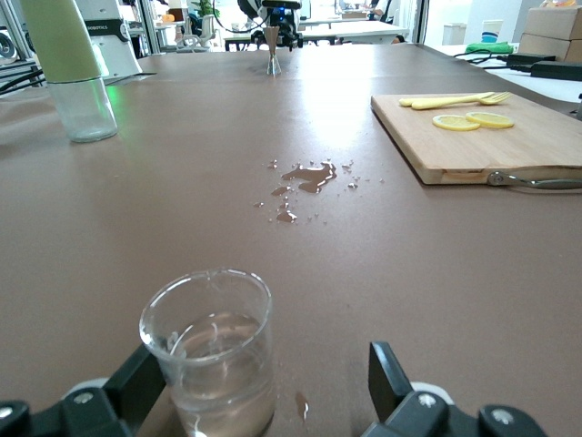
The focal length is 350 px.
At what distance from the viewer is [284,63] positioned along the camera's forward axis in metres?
1.139

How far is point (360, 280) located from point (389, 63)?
100.7 centimetres

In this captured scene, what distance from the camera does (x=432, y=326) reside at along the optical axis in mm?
195

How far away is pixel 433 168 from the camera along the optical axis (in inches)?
13.12

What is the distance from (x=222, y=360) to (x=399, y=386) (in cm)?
6.2

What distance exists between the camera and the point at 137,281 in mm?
239

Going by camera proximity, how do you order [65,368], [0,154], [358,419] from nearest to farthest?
[358,419]
[65,368]
[0,154]

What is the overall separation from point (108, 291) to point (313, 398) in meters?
0.152

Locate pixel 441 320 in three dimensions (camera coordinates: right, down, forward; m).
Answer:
(0.084, 0.057, 0.199)

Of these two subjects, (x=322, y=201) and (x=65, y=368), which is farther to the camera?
(x=322, y=201)

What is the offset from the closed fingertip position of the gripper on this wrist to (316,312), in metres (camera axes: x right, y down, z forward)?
(0.025, -0.005, 0.044)

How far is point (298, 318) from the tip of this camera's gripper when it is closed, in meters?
0.044

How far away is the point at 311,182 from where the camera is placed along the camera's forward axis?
362 millimetres

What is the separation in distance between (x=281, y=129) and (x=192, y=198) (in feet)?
0.747

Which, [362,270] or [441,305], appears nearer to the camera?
[441,305]

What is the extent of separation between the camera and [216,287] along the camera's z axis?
0.170m

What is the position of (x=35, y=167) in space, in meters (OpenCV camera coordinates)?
(-0.319, -0.064, 0.431)

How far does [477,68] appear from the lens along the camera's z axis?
2.986ft

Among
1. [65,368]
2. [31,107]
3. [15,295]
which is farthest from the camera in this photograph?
[31,107]

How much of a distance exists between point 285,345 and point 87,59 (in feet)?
1.618

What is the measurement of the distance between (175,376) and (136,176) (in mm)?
316

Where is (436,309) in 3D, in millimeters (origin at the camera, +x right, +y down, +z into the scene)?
(84, 52, 206)

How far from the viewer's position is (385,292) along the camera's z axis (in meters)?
0.220

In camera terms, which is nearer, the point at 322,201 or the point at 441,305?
the point at 441,305

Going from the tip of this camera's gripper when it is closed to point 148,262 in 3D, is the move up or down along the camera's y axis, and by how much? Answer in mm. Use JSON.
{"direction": "up", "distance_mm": 29}

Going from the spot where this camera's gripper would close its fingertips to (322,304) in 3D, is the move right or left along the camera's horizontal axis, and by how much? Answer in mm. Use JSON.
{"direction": "right", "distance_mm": 28}

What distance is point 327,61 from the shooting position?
3.737 ft
